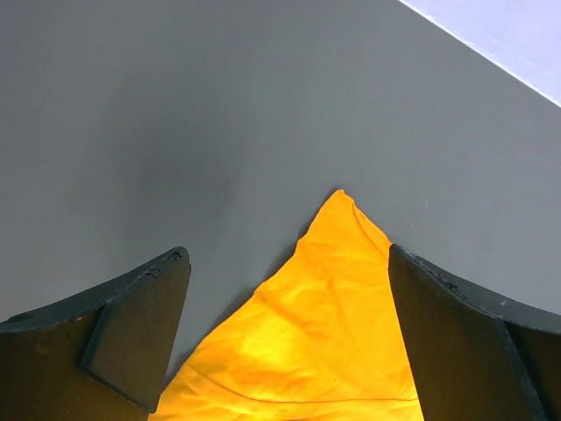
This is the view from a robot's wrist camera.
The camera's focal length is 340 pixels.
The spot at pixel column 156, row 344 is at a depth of 11.3 cm.
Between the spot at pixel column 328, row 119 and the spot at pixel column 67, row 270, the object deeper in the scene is the spot at pixel column 328, row 119.
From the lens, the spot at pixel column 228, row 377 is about 23.5 cm away.
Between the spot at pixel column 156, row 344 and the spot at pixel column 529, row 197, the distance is 38.0 cm.
